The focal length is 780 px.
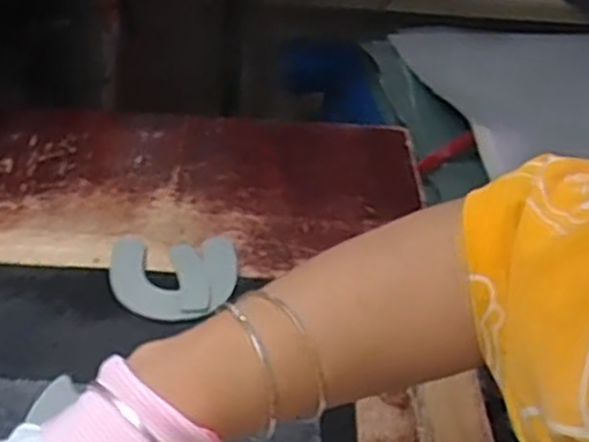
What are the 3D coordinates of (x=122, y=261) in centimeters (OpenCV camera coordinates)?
(-12.7, 3.0, 57.3)

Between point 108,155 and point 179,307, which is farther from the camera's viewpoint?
point 108,155

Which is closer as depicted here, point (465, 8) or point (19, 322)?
point (19, 322)

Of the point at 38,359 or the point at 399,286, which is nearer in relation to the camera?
the point at 399,286

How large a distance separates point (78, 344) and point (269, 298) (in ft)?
0.714

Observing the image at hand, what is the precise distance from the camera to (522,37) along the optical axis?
167.0 cm

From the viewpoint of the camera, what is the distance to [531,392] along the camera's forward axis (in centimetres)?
31.2

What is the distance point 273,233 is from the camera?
0.628 meters

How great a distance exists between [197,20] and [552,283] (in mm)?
1428

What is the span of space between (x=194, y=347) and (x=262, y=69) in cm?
142.7

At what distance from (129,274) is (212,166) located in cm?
17.0

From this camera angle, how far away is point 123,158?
2.287 ft

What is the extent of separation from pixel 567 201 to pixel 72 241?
389mm

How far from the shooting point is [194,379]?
0.306 metres

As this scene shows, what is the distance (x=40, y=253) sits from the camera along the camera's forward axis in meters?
0.579

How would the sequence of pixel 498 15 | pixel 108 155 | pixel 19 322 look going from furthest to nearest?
pixel 498 15 → pixel 108 155 → pixel 19 322

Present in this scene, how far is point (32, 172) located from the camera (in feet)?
2.180

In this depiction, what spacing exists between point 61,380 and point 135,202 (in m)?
0.209

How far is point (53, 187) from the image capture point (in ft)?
2.133

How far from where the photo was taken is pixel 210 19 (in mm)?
1632

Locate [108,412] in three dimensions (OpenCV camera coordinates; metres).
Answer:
(-0.072, 0.074, 0.300)

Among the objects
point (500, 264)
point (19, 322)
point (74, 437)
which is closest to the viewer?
point (74, 437)

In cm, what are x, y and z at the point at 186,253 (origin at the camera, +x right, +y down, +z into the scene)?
(-8.2, 2.4, 58.6)
